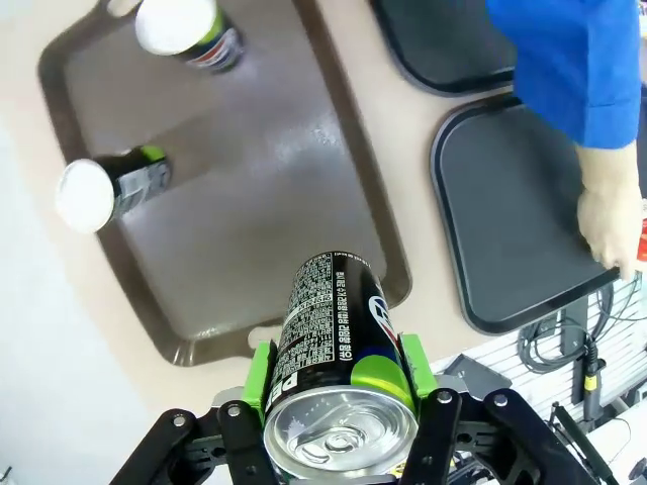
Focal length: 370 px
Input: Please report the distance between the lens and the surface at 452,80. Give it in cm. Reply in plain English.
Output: 31cm or so.
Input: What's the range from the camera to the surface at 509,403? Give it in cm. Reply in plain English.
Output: 9cm, roughly.
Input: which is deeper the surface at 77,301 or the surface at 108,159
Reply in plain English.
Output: The more distant is the surface at 77,301.
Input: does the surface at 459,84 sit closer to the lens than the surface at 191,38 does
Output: No
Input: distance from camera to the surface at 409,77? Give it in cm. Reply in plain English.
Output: 31cm, roughly.
